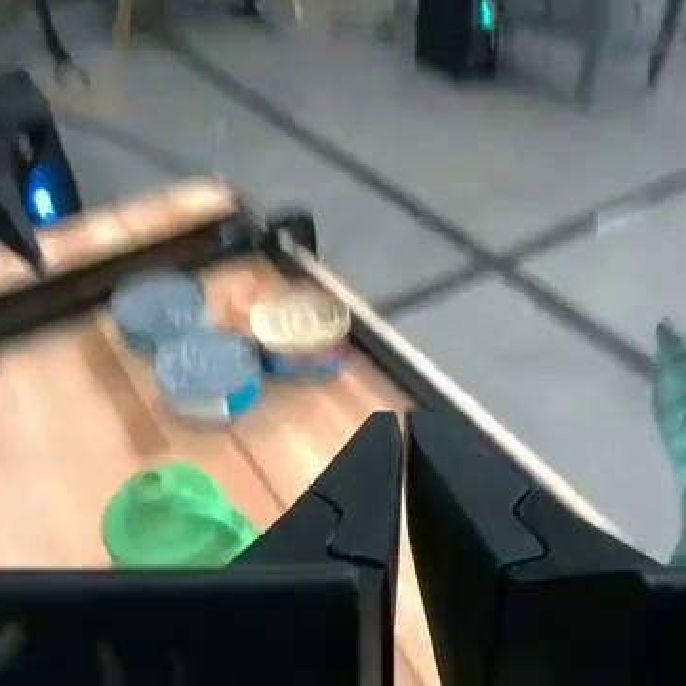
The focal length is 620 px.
hand-frame displacement to the green bottle at pixel (172, 523): left: 7.8 cm; down: 8.9 cm; forward: 9.5 cm
